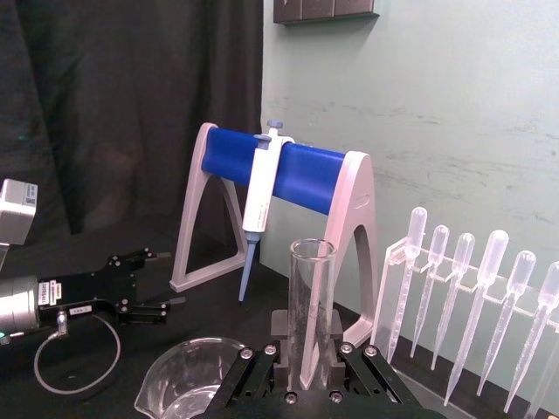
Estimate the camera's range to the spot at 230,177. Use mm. 494
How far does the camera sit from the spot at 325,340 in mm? 136
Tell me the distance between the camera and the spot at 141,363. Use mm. 436
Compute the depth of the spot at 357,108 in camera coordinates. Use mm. 778
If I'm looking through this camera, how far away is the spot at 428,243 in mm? 754
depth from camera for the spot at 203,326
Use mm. 507
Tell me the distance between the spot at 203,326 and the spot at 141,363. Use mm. 99
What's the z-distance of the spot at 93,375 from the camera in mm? 413
